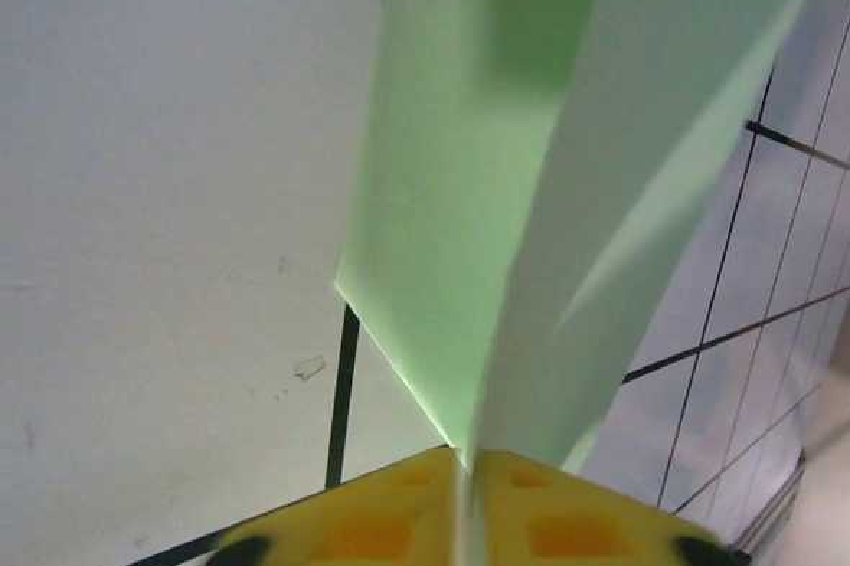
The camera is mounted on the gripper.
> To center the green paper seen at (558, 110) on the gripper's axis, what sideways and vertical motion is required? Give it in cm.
Move the gripper 2.1 cm right and 4.6 cm up.
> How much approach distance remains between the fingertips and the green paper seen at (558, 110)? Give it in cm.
About 6.7 cm.
